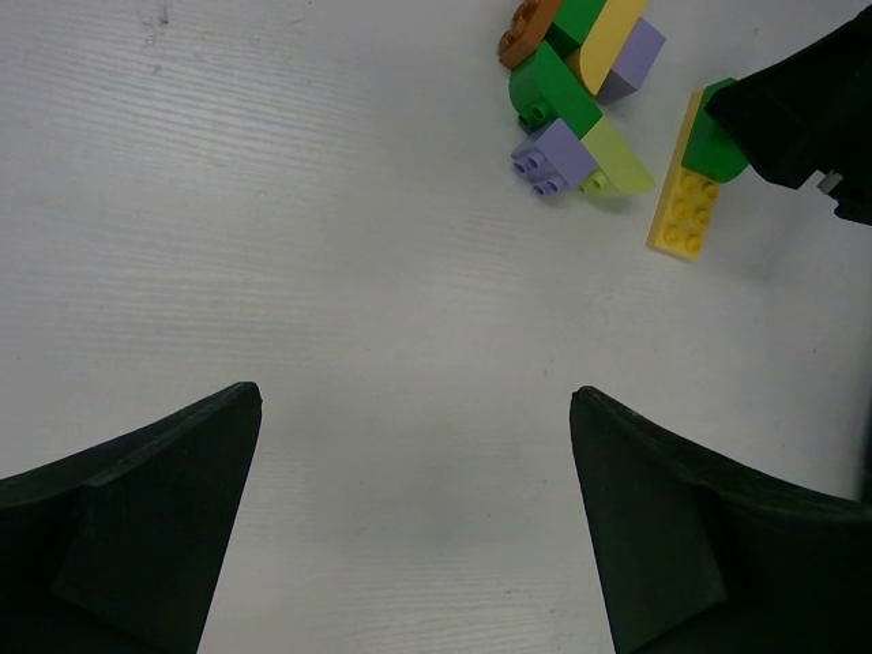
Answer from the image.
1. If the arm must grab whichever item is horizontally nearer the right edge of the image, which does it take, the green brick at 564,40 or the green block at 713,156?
the green block
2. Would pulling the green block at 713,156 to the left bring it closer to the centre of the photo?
yes
